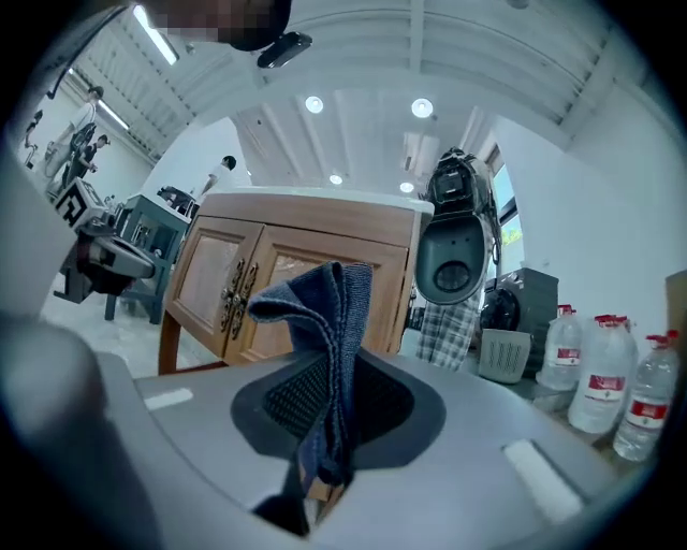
Q: What's the extra depth of the spot at pixel (437, 178) beyond the dark blue cloth at (323, 313)? A rough figure will do.
A: 0.7 metres
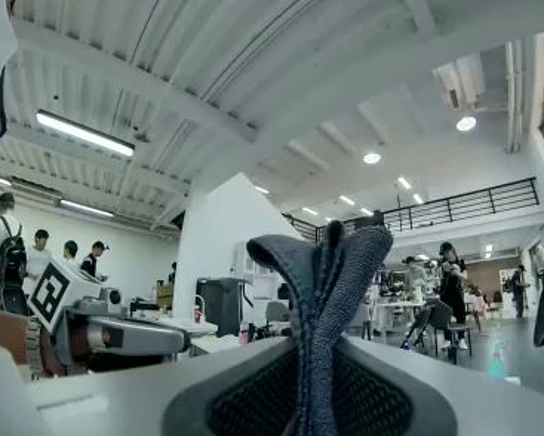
Q: What's the extra depth of the spot at pixel (289, 52) beyond the cloth at (323, 319)? A rough figure will do.
A: 1.5 metres
